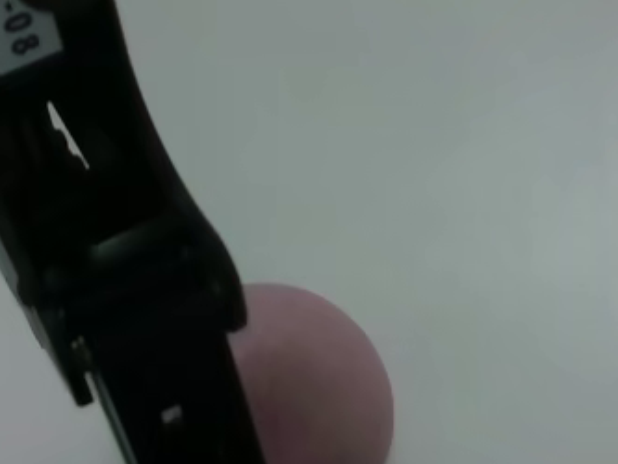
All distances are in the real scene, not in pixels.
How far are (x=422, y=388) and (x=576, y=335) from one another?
53mm

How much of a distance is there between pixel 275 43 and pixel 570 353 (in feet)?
0.498

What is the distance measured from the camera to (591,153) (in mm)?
398

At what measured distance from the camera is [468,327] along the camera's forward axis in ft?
1.270

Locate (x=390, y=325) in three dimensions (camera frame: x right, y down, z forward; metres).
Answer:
(0.028, 0.032, 0.390)

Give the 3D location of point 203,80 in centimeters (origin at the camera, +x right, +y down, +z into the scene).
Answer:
(-3.9, -5.6, 42.0)

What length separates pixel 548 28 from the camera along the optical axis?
1.345 feet

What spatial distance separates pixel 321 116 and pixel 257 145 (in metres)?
0.026

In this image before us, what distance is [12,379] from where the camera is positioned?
1.279 ft

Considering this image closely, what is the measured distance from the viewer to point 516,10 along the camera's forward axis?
0.413 meters

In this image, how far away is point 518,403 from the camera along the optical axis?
37.9 cm

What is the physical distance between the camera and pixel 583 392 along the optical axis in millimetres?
378

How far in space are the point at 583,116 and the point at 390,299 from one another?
0.091 metres

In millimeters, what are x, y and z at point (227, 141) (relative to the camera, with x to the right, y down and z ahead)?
(-30, -33, 414)

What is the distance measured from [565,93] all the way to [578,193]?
0.036m

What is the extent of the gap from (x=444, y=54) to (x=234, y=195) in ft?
0.293

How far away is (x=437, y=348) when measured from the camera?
38.6 cm

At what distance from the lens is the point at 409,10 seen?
0.417m
